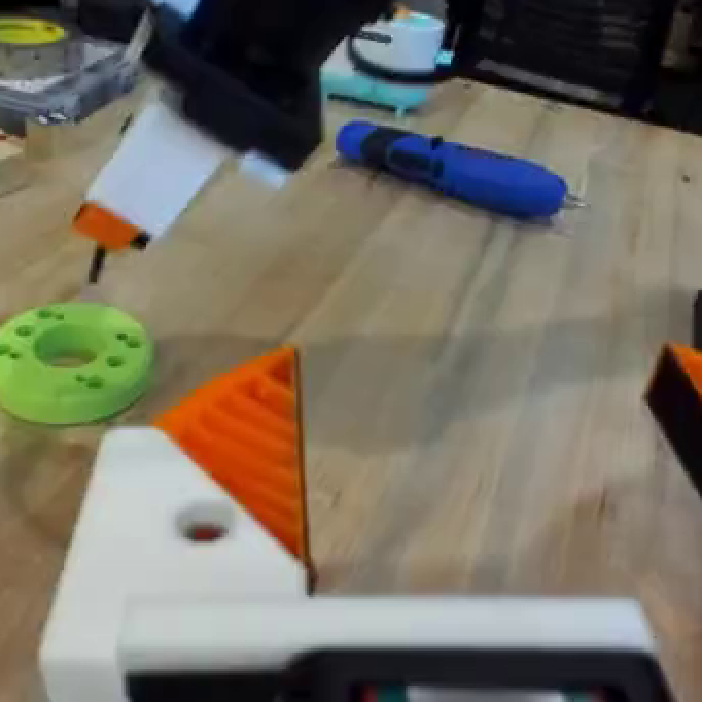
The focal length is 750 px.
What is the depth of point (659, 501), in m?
0.39
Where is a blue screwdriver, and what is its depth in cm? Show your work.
Location: (453, 171)
Edge pixels: (338, 130), (565, 203)
Size in pixels = √((565 - 338)² + (203 - 130)²) = 238 px
Physical size ≈ 20.8 cm
Distance = focal length × physical size / size in pixels = 750 × 20.8 / 238 = 65.5 cm
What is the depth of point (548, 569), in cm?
35.0
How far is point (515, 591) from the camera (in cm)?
33.8
